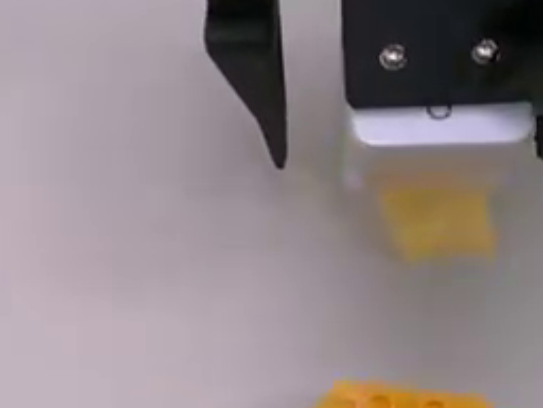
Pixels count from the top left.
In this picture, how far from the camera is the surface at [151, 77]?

392 mm

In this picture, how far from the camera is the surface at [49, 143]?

377 mm

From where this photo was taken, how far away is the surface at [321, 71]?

378 mm

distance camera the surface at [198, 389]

296 mm

